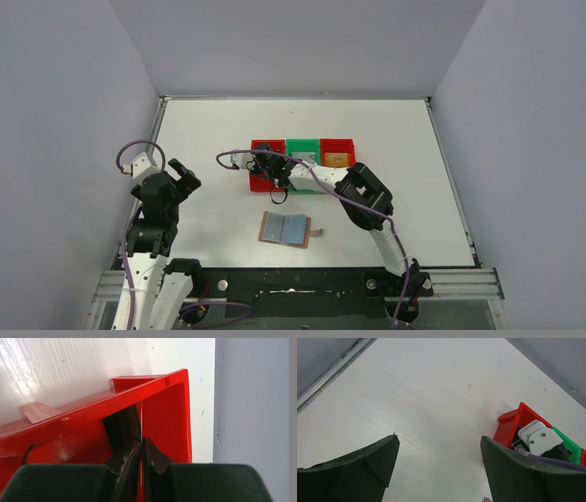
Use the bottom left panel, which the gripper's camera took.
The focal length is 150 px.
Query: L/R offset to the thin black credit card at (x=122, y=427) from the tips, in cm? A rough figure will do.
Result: Best guess: 2 cm left.
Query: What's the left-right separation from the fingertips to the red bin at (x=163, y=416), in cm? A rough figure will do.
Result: That's 3 cm right.
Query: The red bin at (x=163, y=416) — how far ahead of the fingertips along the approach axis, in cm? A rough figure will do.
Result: Looks like 3 cm.
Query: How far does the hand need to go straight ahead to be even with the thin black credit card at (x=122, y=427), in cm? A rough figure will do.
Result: 2 cm or so.
